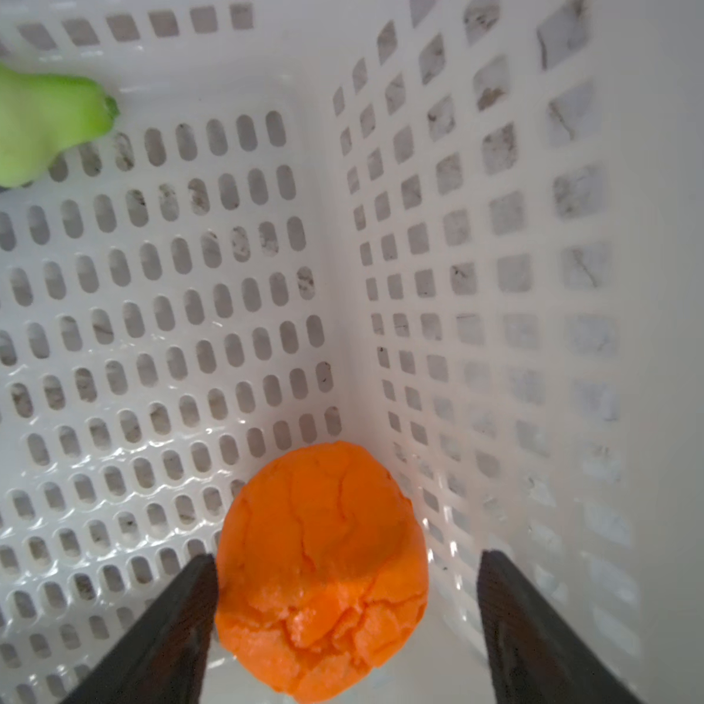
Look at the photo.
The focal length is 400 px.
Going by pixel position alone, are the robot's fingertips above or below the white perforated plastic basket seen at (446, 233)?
Below.
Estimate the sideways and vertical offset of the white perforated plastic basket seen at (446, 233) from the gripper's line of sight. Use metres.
Right 0.022 meters, up 0.069 meters.
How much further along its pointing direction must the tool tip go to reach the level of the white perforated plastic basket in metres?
0.026 meters.
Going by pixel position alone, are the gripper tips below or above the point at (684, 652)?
Above.
